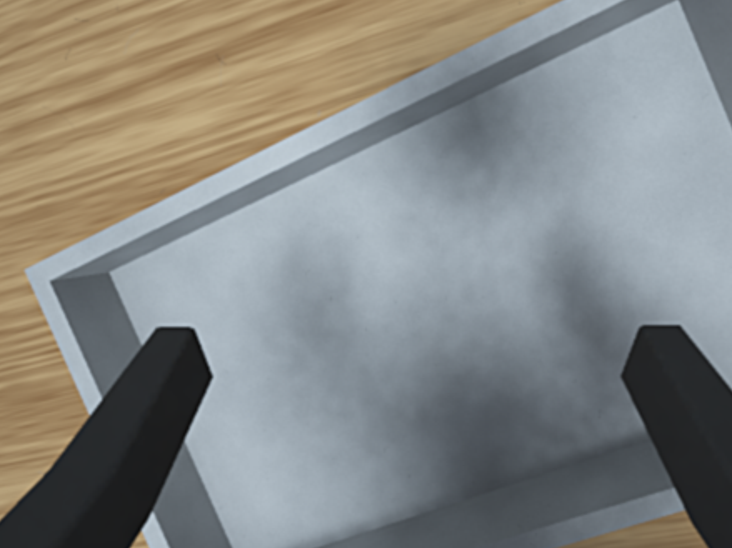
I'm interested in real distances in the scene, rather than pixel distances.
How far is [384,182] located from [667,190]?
0.311ft

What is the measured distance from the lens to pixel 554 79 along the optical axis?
0.478 feet

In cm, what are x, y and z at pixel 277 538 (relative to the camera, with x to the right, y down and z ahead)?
(-3.4, 10.5, 18.9)

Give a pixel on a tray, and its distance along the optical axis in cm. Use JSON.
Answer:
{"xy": [499, 298], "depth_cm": 15.8}

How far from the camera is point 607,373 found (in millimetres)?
153

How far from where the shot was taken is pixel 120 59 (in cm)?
18.3

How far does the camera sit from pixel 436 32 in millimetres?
155

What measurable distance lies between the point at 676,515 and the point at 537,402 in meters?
0.063

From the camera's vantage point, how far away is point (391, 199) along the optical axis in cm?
16.3

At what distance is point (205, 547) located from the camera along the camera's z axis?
18.2cm

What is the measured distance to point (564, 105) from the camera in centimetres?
14.6

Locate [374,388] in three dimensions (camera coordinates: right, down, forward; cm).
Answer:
(0.4, 4.3, 17.3)

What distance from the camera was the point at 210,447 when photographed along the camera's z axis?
19.1 cm
